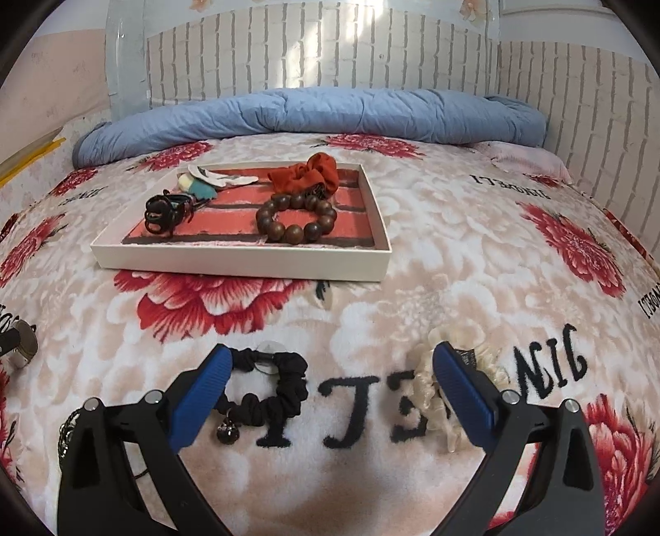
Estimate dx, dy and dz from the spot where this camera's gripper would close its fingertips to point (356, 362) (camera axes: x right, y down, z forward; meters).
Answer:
(0.016, 0.026, 0.034)

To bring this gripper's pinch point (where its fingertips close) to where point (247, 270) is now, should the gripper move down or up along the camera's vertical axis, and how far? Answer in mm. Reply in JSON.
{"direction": "up", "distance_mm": 36}

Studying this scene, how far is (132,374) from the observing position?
0.13 m

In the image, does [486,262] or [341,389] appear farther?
[486,262]

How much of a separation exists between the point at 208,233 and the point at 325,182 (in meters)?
0.17

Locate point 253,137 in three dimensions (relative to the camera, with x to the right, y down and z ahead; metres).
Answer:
(-0.234, -0.401, 0.668)

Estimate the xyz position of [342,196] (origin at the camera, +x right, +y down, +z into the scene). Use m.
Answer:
(0.016, -0.105, 0.352)

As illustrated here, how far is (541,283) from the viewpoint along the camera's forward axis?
0.22 m

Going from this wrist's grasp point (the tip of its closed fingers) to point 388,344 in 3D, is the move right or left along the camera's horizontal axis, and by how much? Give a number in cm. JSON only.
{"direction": "right", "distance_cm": 4.0}

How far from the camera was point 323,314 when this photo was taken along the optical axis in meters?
0.20

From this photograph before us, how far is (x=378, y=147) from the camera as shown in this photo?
0.59m

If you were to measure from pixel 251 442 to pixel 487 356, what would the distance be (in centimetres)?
15.4

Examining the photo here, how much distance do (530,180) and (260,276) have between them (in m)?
0.80

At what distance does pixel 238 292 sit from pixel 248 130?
0.70m

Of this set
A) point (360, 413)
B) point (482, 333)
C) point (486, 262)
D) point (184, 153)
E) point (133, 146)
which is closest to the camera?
point (360, 413)

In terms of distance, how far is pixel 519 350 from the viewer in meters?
0.16

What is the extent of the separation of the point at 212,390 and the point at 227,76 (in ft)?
4.30

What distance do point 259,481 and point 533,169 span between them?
3.289 feet

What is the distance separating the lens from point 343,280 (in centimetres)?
22.7

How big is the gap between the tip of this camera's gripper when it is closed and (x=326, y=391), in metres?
0.04

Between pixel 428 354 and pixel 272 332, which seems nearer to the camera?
pixel 428 354

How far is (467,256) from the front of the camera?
0.25 meters

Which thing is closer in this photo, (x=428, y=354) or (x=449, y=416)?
(x=449, y=416)

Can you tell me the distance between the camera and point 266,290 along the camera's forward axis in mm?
214

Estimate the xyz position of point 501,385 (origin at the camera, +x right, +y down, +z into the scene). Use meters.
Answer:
(0.108, 0.073, 0.122)

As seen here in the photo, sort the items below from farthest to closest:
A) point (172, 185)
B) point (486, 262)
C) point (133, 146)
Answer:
point (133, 146)
point (172, 185)
point (486, 262)

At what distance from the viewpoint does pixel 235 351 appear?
15.3 cm
